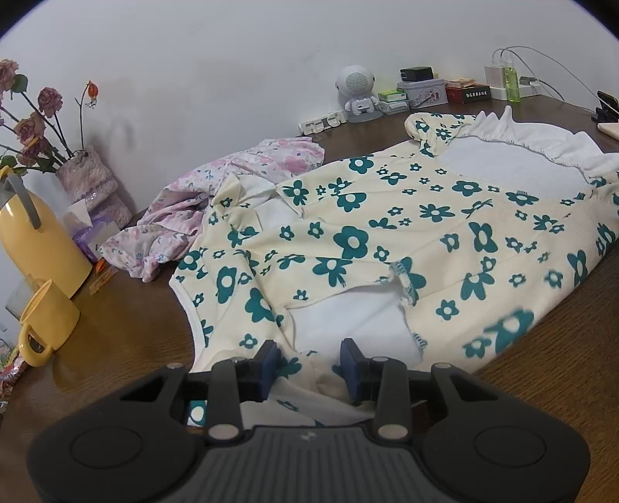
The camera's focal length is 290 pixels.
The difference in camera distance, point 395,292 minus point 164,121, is -38 cm.
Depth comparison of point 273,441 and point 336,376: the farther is point 336,376.
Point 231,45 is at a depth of 46 cm.
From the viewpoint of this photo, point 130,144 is 57 cm away.
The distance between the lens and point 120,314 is 31 cm.
